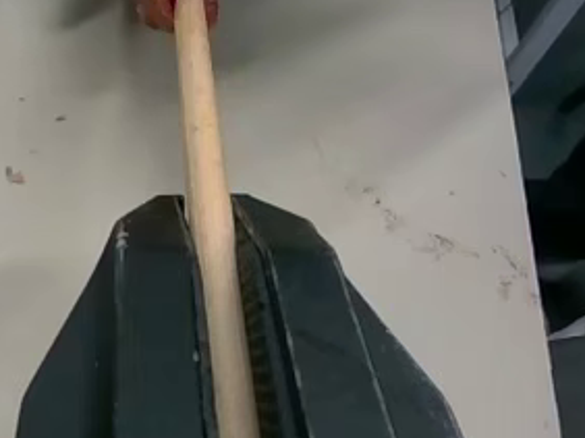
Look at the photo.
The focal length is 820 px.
Tell me: pixel (378, 30) or pixel (382, 362), which is nearer the camera? Answer in JSON.
Answer: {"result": "pixel (382, 362)"}
How far away does pixel (507, 331) sit from the point where this was shot, in inches? A rough figure will do. Answer in JSON.
Answer: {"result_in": 6}
Find how much deeper pixel (418, 65) is than pixel (73, 382) in this image. Report lengths in inches. A rough figure will do. Answer in JSON.
Answer: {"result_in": 6}
From the camera's point of view, is pixel (129, 341) more than 7 inches away? Answer in JSON.
Answer: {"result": false}
How far apart, point to point, are pixel (129, 341) and pixel (507, 331), in inches? A rough figure will do. Answer in JSON.
Answer: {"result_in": 4}
